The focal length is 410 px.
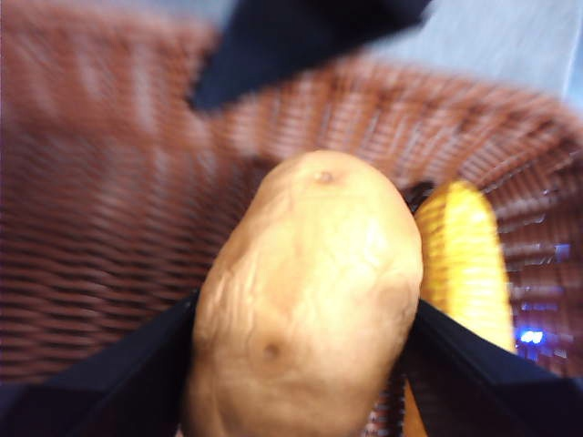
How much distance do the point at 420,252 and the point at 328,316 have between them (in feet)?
0.112

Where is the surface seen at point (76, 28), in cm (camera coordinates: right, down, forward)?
(-8.8, -7.6, 16.4)

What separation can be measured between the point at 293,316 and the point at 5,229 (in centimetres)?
15.9

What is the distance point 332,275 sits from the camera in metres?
0.086

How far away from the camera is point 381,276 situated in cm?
9.0

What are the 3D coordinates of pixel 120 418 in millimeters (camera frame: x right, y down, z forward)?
(-35, 39, 82)

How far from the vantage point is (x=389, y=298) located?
91 mm

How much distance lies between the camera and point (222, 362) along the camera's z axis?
87 mm

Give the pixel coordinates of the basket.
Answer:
(108, 208)

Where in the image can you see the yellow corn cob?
[465,265]

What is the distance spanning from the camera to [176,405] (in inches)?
4.27

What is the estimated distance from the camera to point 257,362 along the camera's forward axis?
0.275ft

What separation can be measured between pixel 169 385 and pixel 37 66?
15.2 cm

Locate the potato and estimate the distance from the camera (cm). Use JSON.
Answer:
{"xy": [306, 299], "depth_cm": 8.4}

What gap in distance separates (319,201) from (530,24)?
0.374 metres

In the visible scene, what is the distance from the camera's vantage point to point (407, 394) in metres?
0.193

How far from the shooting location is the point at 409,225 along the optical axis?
10.2 cm

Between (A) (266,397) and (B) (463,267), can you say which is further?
(B) (463,267)

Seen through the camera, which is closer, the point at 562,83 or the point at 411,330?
the point at 411,330

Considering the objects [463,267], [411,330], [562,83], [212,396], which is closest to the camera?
[212,396]
